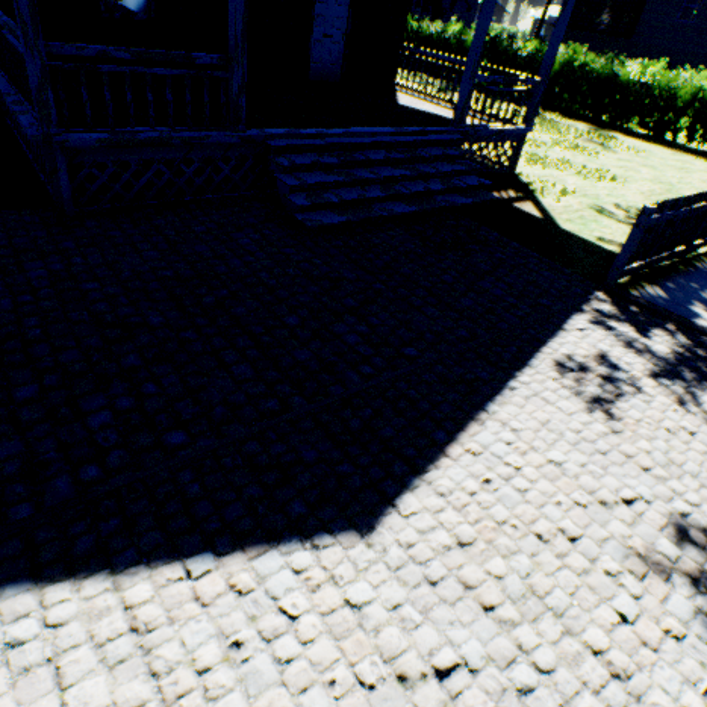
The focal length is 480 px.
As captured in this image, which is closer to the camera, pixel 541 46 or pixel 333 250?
pixel 333 250

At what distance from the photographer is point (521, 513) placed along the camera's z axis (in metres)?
3.66

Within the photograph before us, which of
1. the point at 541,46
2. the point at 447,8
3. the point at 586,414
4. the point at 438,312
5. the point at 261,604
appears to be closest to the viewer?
the point at 261,604

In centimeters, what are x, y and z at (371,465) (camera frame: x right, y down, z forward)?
(14, 87, 384)

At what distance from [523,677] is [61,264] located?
5809mm

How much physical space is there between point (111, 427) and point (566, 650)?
3.44 meters

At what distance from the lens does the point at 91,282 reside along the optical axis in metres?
5.29

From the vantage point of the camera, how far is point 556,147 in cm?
1518

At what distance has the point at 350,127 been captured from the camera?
29.0 feet

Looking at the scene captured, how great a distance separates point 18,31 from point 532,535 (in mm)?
7752

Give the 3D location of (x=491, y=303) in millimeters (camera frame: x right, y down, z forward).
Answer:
(1784, -665, 6299)

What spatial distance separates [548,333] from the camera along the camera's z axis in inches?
232

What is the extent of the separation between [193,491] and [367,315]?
2.89m

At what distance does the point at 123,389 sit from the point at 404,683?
3.01 meters

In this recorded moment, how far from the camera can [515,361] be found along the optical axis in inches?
209

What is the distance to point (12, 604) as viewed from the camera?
2698 millimetres

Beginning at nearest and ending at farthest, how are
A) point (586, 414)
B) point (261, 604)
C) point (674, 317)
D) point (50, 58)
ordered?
point (261, 604) < point (586, 414) < point (674, 317) < point (50, 58)

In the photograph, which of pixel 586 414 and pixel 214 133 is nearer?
pixel 586 414

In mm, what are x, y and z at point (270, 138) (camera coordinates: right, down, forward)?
(-1306, -3370, 7382)

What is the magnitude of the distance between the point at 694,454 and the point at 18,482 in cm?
548

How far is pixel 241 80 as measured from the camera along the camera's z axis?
673cm

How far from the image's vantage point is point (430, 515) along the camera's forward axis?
354 centimetres

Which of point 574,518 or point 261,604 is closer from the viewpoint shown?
point 261,604
